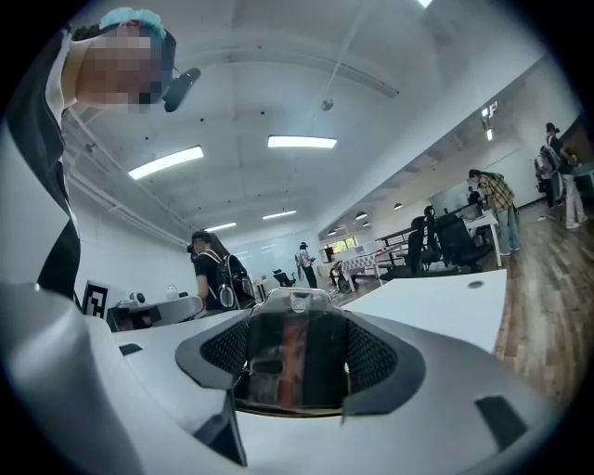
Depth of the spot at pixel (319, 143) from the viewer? 6.8 feet
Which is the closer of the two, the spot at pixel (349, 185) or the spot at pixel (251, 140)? The spot at pixel (251, 140)
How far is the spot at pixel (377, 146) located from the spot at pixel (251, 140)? 9.0 feet
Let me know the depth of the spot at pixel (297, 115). 7.1 feet
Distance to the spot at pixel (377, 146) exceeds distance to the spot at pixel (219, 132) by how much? 1.7 feet
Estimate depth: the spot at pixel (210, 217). 15.4 feet
